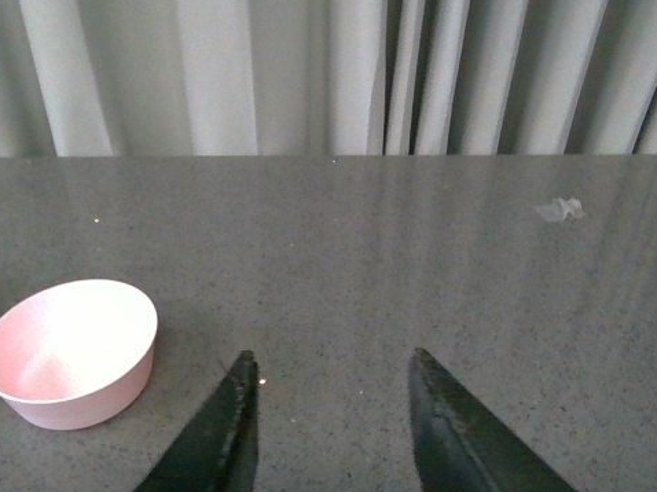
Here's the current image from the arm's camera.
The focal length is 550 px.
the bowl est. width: 11.8 centimeters.
